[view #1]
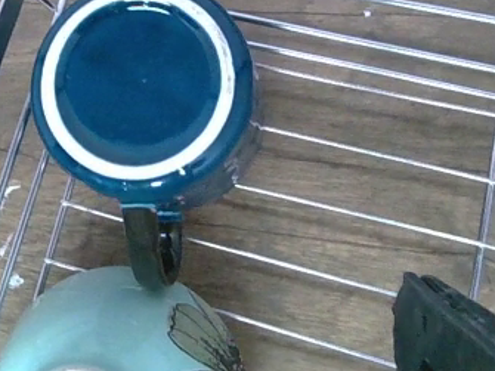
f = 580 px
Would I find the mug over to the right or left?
left

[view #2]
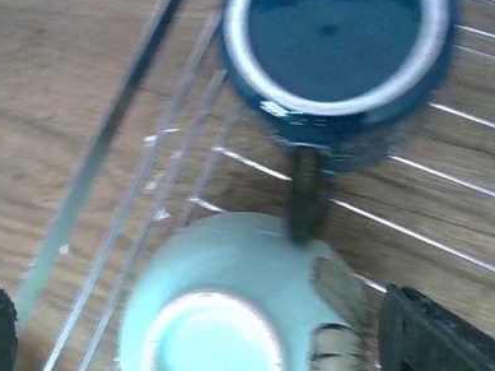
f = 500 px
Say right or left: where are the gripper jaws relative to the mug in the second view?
left

